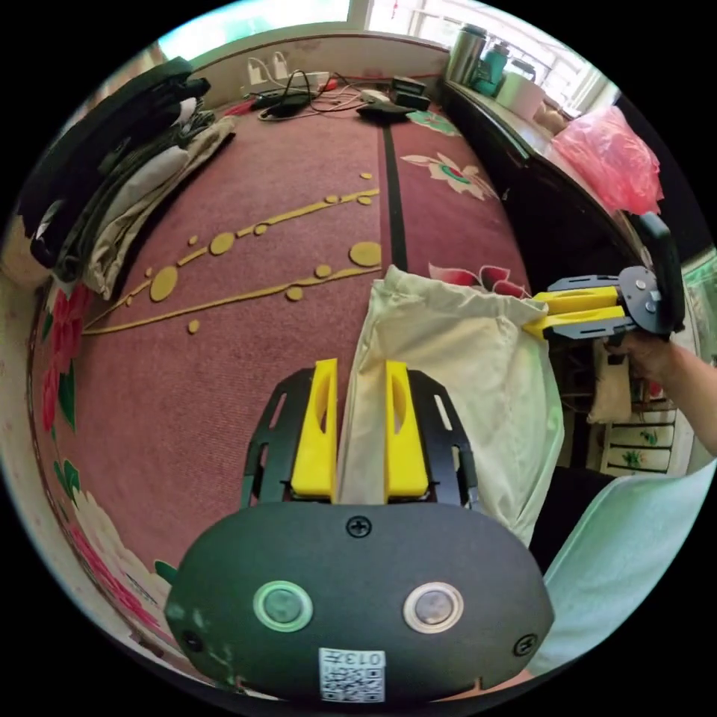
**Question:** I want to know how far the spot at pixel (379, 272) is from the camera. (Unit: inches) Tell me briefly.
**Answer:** Around 7.9 inches.

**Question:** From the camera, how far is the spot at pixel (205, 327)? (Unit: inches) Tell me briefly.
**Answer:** Approximately 7.1 inches.

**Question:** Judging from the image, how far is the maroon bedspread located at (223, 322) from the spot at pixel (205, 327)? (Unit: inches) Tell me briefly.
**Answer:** ~0.9 inches

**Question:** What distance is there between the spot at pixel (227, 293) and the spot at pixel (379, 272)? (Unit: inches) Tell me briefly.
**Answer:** Roughly 6.2 inches in a straight line.

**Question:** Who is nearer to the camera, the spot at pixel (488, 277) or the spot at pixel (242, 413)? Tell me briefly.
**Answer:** Closer: the spot at pixel (242, 413)

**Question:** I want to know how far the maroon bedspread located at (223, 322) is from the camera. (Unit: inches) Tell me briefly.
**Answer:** 7.2 inches from the camera.

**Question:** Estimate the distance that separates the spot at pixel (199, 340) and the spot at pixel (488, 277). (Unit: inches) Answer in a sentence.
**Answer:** I'd say 13.1 inches.

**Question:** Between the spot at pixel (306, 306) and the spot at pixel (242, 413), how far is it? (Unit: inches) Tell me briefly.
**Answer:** Looks like 4.6 inches.

